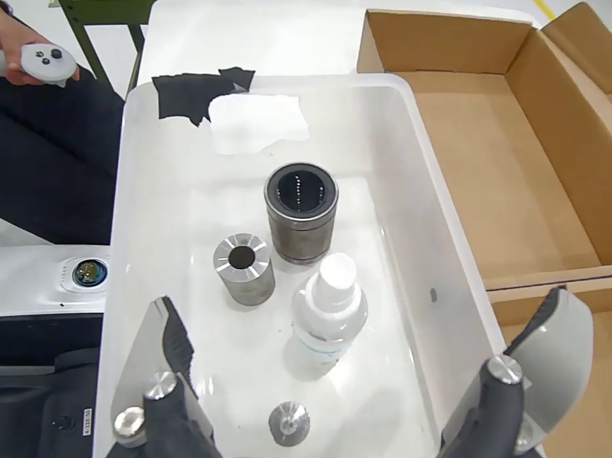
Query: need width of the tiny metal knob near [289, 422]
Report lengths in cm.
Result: About 2.3 cm
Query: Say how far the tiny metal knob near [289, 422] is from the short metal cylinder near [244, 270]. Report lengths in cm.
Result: About 10.0 cm
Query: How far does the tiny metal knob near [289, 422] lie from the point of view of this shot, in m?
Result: About 0.176 m
